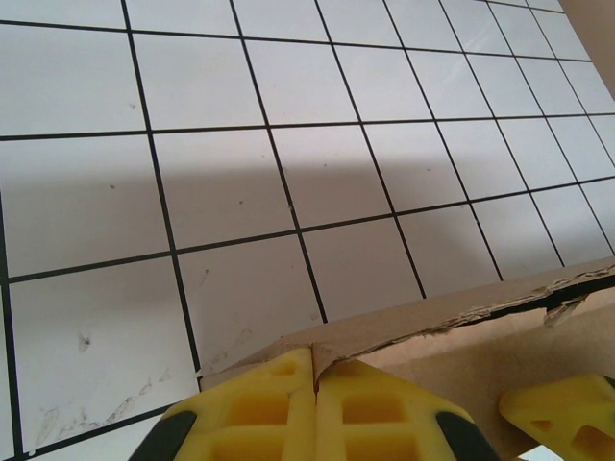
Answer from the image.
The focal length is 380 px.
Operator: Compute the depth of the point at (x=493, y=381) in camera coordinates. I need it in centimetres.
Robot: It's 14.4 centimetres away.
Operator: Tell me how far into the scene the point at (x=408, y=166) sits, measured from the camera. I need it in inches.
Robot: It's 15.1 inches away.
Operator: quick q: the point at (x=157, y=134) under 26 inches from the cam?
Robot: Yes
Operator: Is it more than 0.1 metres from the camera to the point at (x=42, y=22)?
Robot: Yes
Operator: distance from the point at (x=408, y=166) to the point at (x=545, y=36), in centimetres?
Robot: About 41.0 centimetres apart.
